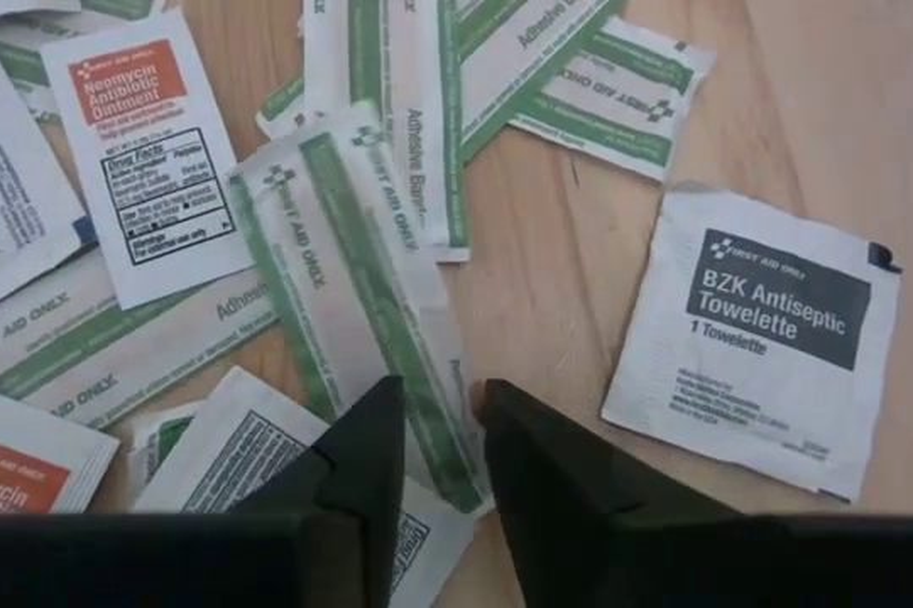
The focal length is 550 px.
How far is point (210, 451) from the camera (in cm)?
10.6
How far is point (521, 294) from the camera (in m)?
0.12
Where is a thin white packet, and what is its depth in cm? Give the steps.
Position in the image: (751, 374)
Edges: (637, 302), (884, 374)
Size in pixels = sqrt((884 - 637)^2 + (374 - 302)^2) = 257 px
Real size ≈ 5.5 cm
Depth = focal length * real size / size in pixels = 550 * 5.5 / 257 = 11.8 cm
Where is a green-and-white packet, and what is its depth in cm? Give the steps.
Position in the image: (318, 196)
Edges: (297, 351), (447, 295)
Size in pixels = sqrt((447 - 297)^2 + (351 - 295)^2) = 160 px
Real size ≈ 3.3 cm
Depth = focal length * real size / size in pixels = 550 * 3.3 / 160 = 11.3 cm
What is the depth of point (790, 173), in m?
0.12
